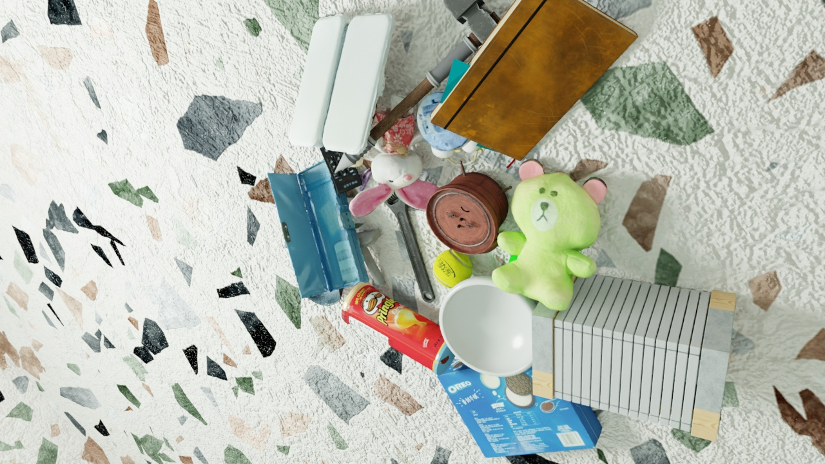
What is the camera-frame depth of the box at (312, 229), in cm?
103.4
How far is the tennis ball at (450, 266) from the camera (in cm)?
99.6
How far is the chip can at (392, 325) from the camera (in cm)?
108.8
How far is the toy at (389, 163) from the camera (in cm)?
93.5
